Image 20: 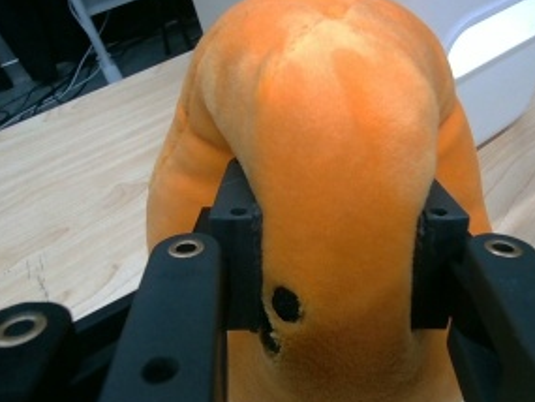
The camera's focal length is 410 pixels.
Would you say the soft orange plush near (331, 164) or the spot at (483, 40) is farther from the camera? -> The spot at (483, 40).
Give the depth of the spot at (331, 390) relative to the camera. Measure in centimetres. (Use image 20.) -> About 8.8cm.
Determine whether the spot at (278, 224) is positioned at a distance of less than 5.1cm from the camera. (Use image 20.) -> No.
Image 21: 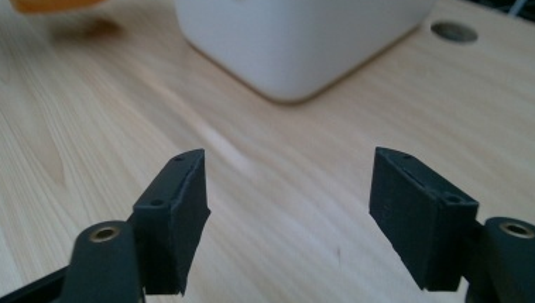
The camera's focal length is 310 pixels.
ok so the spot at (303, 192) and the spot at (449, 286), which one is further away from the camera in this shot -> The spot at (303, 192).
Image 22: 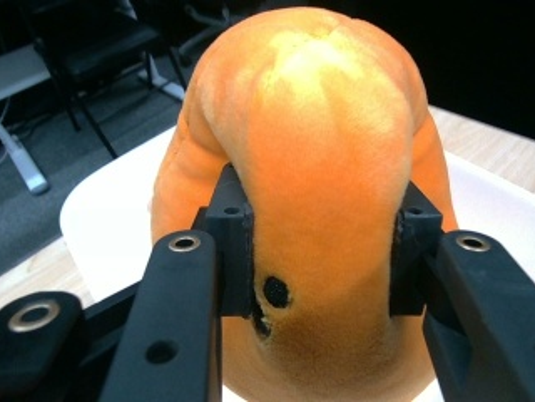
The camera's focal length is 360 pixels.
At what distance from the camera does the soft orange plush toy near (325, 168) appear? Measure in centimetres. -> About 7.7cm.
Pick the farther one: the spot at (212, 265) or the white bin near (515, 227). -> The white bin near (515, 227).
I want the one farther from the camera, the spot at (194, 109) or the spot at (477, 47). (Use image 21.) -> The spot at (477, 47).
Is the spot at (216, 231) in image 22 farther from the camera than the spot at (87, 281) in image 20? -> No.
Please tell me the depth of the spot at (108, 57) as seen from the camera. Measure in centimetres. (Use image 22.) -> About 132.4cm.
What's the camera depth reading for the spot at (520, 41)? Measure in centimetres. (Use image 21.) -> About 33.0cm.
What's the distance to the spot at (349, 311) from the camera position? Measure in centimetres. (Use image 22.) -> About 8.5cm.
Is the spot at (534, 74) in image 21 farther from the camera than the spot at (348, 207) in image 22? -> Yes.
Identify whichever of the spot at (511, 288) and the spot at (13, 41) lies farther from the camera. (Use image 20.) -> The spot at (13, 41).
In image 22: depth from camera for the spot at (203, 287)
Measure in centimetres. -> About 6.5cm.
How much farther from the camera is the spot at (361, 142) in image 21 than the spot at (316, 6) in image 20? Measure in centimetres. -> 14.2cm.
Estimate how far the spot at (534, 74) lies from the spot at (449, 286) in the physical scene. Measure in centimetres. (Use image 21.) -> About 32.2cm.
